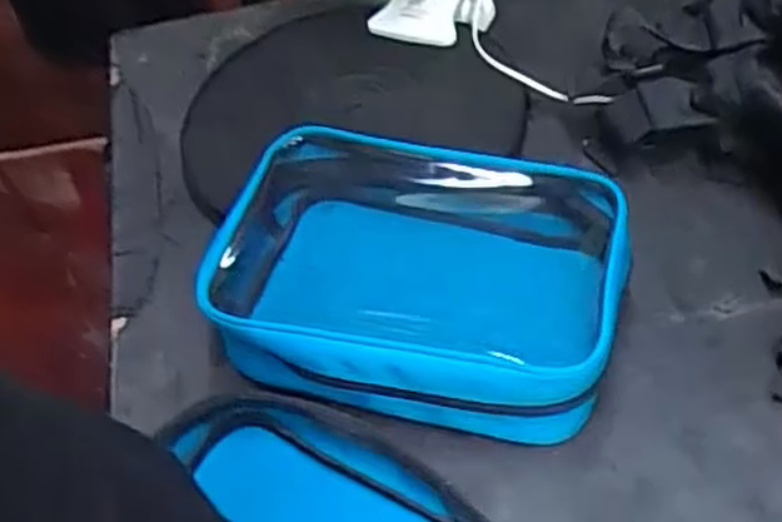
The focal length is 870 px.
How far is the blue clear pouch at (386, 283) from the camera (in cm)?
55.8
